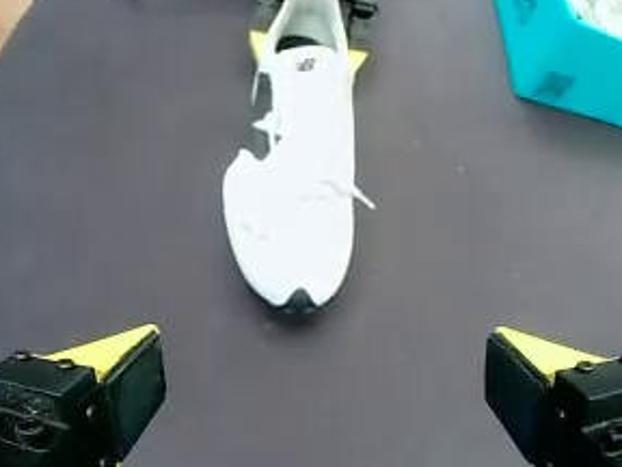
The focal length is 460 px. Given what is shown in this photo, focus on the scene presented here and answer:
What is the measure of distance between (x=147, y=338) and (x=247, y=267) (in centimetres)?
24.4

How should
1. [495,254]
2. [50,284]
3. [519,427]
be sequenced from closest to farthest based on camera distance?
[519,427], [50,284], [495,254]

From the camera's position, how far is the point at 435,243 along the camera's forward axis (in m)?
0.419

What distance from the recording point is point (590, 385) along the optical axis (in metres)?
0.070

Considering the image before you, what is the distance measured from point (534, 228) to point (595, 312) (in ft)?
0.383

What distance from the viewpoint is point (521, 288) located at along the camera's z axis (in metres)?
0.413

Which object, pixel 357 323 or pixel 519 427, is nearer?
pixel 519 427

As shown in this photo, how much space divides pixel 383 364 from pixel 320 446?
3.43 inches

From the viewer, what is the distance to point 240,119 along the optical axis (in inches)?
17.31

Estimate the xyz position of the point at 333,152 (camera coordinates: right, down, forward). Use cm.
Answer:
(1.8, -6.3, 35.0)

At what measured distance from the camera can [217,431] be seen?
13.13 inches

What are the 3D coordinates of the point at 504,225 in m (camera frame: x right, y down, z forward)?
(0.197, -0.004, 0.436)

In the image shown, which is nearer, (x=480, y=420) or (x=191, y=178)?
(x=480, y=420)

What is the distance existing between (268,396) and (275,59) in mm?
276

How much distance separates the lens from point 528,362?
0.304 feet

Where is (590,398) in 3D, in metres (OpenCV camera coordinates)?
(0.049, 0.031, 0.067)

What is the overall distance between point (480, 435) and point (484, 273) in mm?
154

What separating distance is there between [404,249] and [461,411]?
158 mm

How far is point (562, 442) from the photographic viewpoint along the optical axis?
0.072 metres

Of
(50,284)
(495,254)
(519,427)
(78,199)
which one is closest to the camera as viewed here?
(519,427)

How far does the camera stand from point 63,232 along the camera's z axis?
0.371m

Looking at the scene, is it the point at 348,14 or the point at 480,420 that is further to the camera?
the point at 348,14

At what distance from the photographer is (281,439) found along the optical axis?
33.8 cm
